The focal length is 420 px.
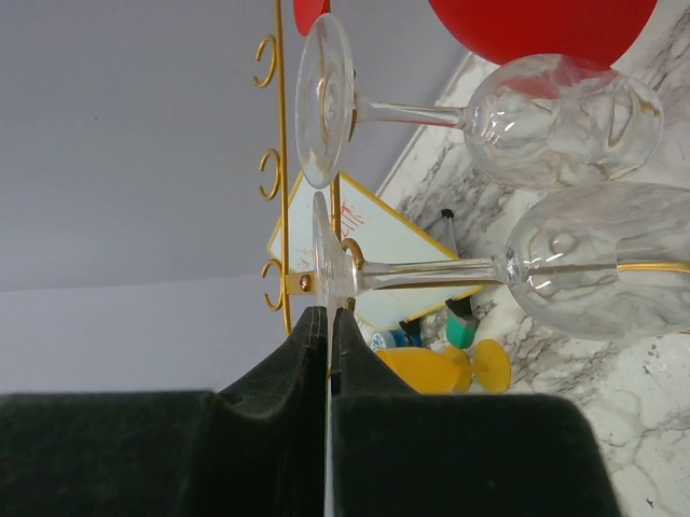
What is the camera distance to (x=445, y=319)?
676mm

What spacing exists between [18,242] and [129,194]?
24.4 cm

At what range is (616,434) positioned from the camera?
414 mm

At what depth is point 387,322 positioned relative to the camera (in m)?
0.786

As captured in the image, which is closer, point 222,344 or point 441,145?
point 441,145

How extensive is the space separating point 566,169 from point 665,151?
0.234 meters

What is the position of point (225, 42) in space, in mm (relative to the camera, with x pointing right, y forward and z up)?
(-150, 512, 268)

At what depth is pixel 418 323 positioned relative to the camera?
0.741 m

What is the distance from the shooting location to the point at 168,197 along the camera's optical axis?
739 mm

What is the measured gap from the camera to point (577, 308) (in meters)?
0.167

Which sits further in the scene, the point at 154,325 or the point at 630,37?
the point at 154,325

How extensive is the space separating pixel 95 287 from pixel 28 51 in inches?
25.55

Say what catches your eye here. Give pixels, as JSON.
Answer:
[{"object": "rack", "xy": [281, 162]}]

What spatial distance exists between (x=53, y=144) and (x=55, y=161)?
0.036 m

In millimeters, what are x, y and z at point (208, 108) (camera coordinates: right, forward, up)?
(-195, 587, 214)

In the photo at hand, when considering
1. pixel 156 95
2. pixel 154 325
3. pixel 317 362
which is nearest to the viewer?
pixel 317 362

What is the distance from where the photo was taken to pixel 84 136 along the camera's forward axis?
57.2 cm

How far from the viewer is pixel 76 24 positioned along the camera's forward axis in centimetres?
44.0
